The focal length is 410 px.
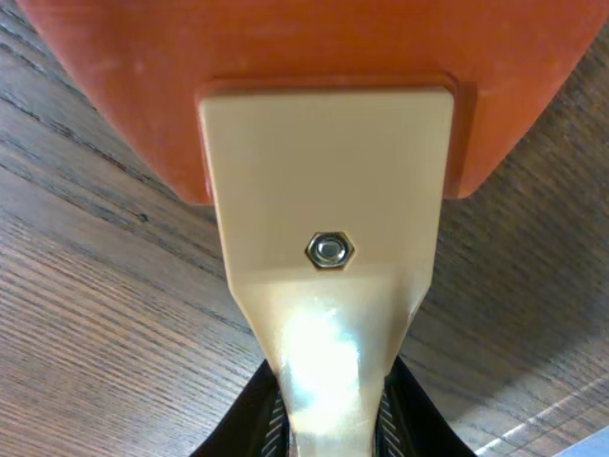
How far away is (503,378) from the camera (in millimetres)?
101

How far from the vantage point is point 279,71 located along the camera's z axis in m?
0.05

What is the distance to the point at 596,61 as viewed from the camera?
0.07m

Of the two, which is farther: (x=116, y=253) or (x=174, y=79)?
(x=116, y=253)

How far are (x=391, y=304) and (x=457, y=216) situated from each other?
2.6 centimetres

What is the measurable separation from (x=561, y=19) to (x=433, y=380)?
0.270ft

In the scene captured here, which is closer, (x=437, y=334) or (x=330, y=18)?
(x=330, y=18)

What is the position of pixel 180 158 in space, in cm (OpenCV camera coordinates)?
(-1.7, -1.0, 5.8)

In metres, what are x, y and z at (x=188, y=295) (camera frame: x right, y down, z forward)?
(-0.025, 0.014, 0.090)

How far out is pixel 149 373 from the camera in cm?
10.1

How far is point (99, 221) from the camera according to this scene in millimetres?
82

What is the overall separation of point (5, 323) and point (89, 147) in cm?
4.8

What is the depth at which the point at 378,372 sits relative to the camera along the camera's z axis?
0.240 ft

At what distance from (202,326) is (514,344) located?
7.3cm

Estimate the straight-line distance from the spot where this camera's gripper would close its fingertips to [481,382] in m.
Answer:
0.04

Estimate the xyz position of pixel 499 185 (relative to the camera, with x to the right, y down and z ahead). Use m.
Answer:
(0.037, -0.008, 0.076)

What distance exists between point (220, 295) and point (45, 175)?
39 millimetres

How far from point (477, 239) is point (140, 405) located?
91 mm

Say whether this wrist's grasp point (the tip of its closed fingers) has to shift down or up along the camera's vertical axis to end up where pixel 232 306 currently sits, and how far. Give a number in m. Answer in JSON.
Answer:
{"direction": "up", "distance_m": 0.017}

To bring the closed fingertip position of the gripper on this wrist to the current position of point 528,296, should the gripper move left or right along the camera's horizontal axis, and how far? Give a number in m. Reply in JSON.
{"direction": "right", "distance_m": 0.044}

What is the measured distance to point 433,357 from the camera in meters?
0.10

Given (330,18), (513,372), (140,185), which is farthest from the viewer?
(513,372)

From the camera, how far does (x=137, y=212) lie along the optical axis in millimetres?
81

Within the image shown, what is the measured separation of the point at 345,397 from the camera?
7.6cm

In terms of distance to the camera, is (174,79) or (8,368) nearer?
(174,79)

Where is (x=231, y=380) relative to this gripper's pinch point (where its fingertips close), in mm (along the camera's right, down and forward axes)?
(-24, 3, 7)

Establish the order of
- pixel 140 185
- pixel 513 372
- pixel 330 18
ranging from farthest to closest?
pixel 513 372 > pixel 140 185 > pixel 330 18
